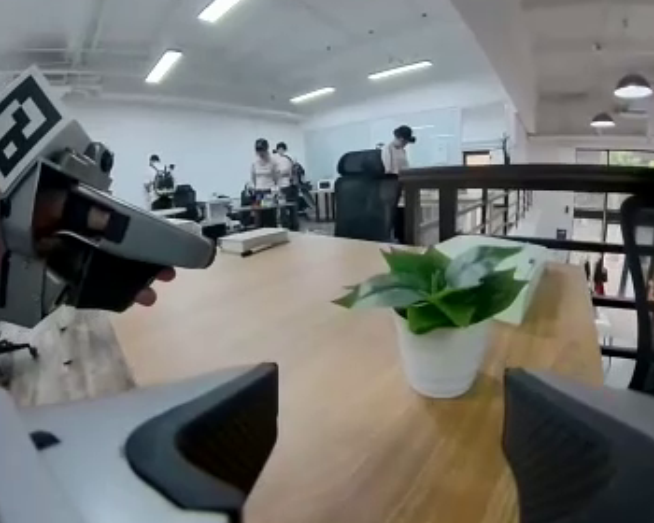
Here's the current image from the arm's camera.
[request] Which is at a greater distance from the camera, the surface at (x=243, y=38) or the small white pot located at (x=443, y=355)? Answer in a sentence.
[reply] For the surface at (x=243, y=38) versus the small white pot located at (x=443, y=355), the deeper object is the surface at (x=243, y=38).
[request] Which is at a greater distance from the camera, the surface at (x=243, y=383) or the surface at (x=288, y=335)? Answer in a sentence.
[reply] For the surface at (x=243, y=383) versus the surface at (x=288, y=335), the deeper object is the surface at (x=288, y=335).
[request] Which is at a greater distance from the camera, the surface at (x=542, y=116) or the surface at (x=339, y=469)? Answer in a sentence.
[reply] For the surface at (x=542, y=116) versus the surface at (x=339, y=469), the deeper object is the surface at (x=542, y=116).
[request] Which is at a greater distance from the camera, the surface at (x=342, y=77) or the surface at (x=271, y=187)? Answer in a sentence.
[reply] For the surface at (x=342, y=77) versus the surface at (x=271, y=187), the deeper object is the surface at (x=342, y=77).
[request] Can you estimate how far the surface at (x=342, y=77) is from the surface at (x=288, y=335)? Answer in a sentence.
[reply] Measured in 3D, the distance from the surface at (x=288, y=335) to the surface at (x=342, y=77) is 6.51 m.
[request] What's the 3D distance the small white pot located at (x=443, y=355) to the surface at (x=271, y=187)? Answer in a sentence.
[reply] The distance from the small white pot located at (x=443, y=355) to the surface at (x=271, y=187) is 3.72 m.
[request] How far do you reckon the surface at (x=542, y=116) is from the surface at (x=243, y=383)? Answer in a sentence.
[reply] In the real scene, the surface at (x=542, y=116) and the surface at (x=243, y=383) are separated by 7.43 m, point to point.
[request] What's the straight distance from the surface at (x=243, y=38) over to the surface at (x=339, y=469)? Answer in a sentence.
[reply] The real-world distance between the surface at (x=243, y=38) and the surface at (x=339, y=469) is approximately 5.70 m.
